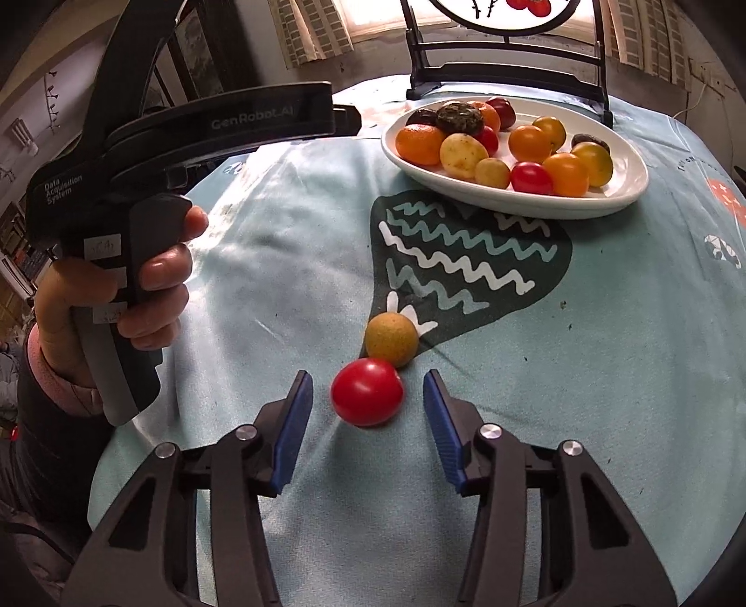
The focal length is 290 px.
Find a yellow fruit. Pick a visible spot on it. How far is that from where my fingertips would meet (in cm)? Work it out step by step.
Where the fingertips would meet: pixel (372, 384), depth ≈ 12.9 cm
Yellow fruit: pixel (392, 338), depth ≈ 12.6 cm
Ahead = object depth − fingertip depth = 12.6 − 12.9 = -0.3 cm
Right of the fingertips ≈ 0.9 cm
Down from the fingertips ≈ -2.2 cm
Straight-line distance = √(ahead² + right² + down²) = √((-0.3)² + 0.9² + (-2.2)²) = 2.4 cm
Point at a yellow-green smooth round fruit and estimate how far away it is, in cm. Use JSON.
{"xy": [462, 150], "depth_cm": 18.4}
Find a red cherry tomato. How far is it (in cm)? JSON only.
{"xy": [366, 391], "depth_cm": 11.0}
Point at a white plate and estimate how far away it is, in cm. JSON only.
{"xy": [508, 201], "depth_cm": 14.5}
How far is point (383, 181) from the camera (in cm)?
23.9
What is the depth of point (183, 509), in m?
0.05
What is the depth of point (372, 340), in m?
0.13
